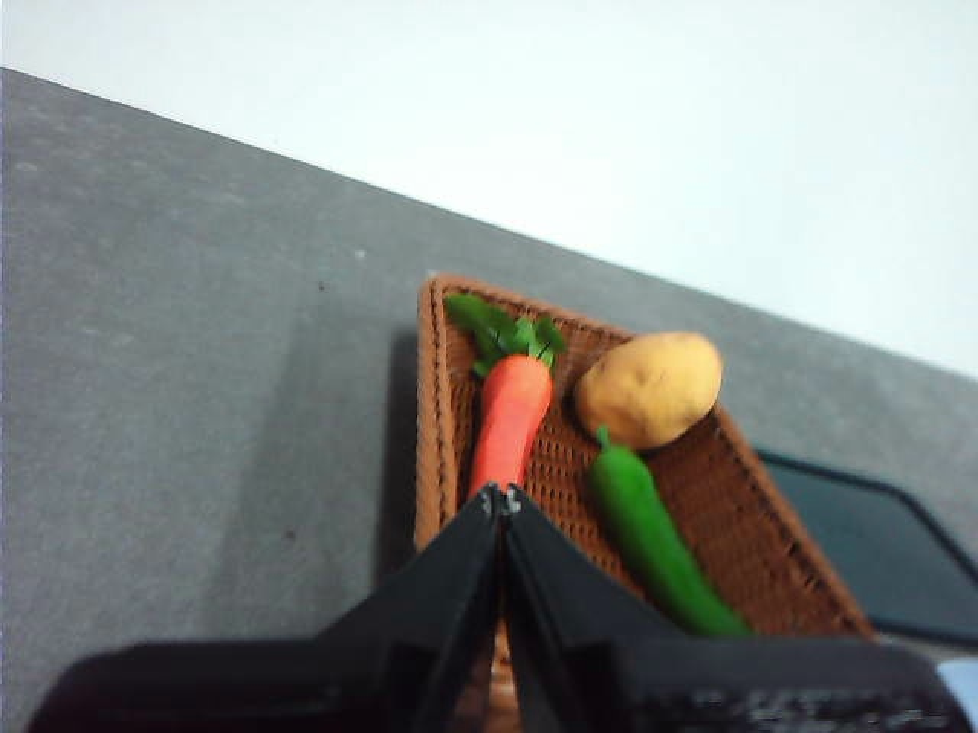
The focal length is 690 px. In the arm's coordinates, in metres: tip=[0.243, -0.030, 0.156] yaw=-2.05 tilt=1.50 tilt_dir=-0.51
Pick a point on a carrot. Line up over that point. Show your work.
Carrot: pixel (512, 420)
Spot straight below the gripper: below the image
Error right in the image ≈ 0.039 m
Error up in the image ≈ 0.209 m
Image right, in the arm's axes = (cos(yaw), sin(yaw)) = (cos(-2.05), sin(-2.05)) = (-0.461, -0.887)
Image up, in the arm's axes = (-sin(yaw), cos(yaw)) = (0.887, -0.461)
Move = error right · image right + error up · image up = 0.039 · (-0.461, -0.887) + 0.209 · (0.887, -0.461) = (0.167, -0.131) m
New position = tip + move = (0.243, -0.030) + (0.167, -0.131) = (0.410, -0.161) m
Distance to move = √(0.167² + (-0.131)²) = 0.212 m
Lined up to begin with (within 0.02 m)? 0.212 ≥ 0.02, so no
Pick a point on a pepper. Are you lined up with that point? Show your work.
Pepper: pixel (657, 535)
Spot straight below the gripper: below the image
Error right in the image ≈ 0.118 m
Error up in the image ≈ 0.168 m
Image right, in the arm's axes = (cos(yaw), sin(yaw)) = (cos(-2.05), sin(-2.05)) = (-0.461, -0.887)
Image up, in the arm's axes = (-sin(yaw), cos(yaw)) = (0.887, -0.461)
Move = error right · image right + error up · image up = 0.118 · (-0.461, -0.887) + 0.168 · (0.887, -0.461) = (0.095, -0.182) m
New position = tip + move = (0.243, -0.030) + (0.095, -0.182) = (0.338, -0.212) m
Distance to move = √(0.095² + (-0.182)²) = 0.205 m
Lined up (within 0.02 m)? 0.205 ≥ 0.02, so no
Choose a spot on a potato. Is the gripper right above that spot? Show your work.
Potato: pixel (650, 390)
Spot straight below the gripper: below the image
Error right in the image ≈ 0.114 m
Error up in the image ≈ 0.252 m
Image right, in the arm's axes = (cos(yaw), sin(yaw)) = (cos(-2.05), sin(-2.05)) = (-0.461, -0.887)
Image up, in the arm's axes = (-sin(yaw), cos(yaw)) = (0.887, -0.461)
Move = error right · image right + error up · image up = 0.114 · (-0.461, -0.887) + 0.252 · (0.887, -0.461) = (0.171, -0.217) m
New position = tip + move = (0.243, -0.030) + (0.171, -0.217) = (0.414, -0.247) m
Distance to move = √(0.171² + (-0.217)²) = 0.276 m
Lined up (within 0.02 m)? 0.276 ≥ 0.02, so no
